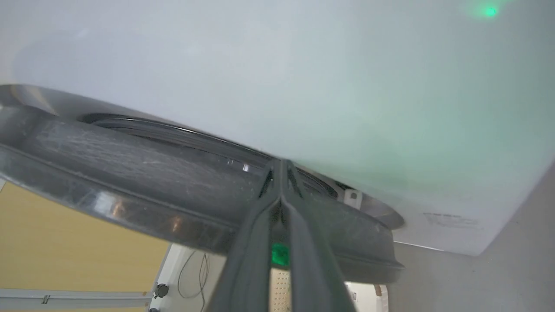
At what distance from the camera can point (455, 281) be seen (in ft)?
1.458

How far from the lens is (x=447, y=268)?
18.18 inches

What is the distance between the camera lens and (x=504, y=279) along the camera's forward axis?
15.61 inches

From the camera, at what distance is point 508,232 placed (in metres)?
0.421

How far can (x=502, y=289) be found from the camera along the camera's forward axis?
1.288 feet
